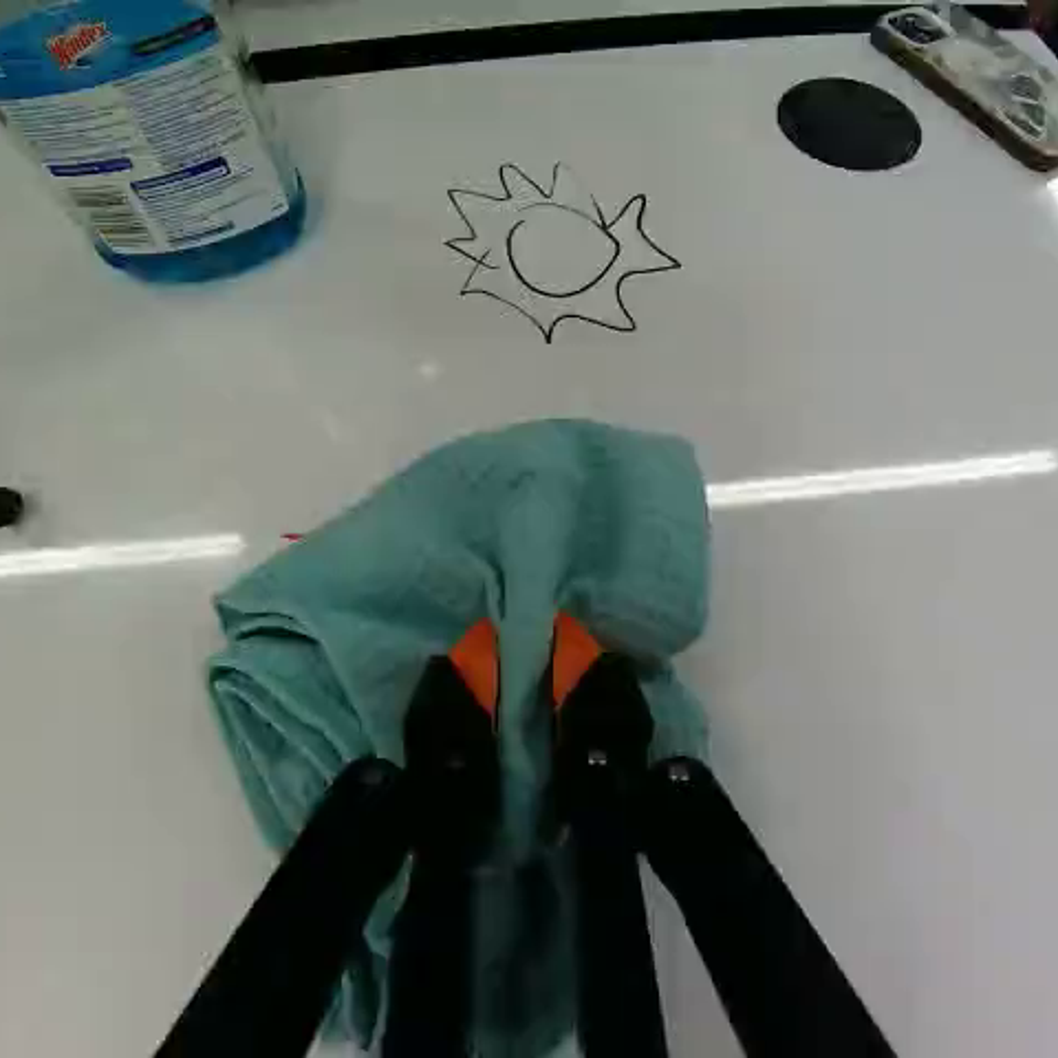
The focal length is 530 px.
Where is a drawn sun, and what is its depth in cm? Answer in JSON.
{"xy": [547, 254], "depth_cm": 29.2}
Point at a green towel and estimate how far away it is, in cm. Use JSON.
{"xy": [516, 523], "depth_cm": 15.3}
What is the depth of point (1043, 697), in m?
0.209
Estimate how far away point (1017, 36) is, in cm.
35.6
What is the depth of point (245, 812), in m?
0.197
